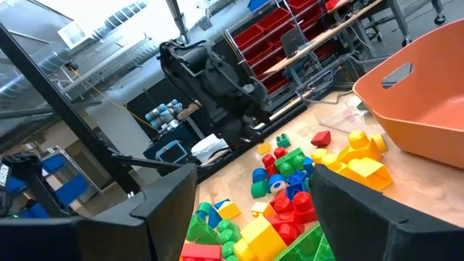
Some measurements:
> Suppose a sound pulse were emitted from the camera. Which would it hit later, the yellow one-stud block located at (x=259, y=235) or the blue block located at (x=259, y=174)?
the blue block
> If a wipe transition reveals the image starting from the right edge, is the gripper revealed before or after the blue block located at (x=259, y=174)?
after
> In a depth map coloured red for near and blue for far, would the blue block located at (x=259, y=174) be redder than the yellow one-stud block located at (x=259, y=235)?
no
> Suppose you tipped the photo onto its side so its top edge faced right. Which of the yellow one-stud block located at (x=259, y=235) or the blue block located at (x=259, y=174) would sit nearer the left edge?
the yellow one-stud block
